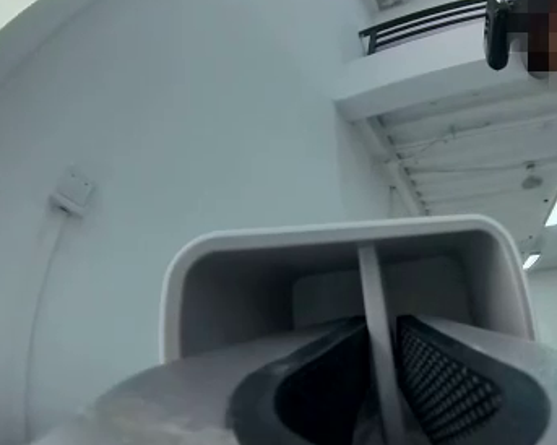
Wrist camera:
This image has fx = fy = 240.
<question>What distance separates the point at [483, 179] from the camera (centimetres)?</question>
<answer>174.8</answer>
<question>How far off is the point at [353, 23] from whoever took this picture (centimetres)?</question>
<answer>171.9</answer>
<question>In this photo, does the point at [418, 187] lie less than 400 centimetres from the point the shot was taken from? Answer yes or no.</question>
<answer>Yes</answer>
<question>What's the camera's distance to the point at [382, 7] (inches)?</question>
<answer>84.7</answer>
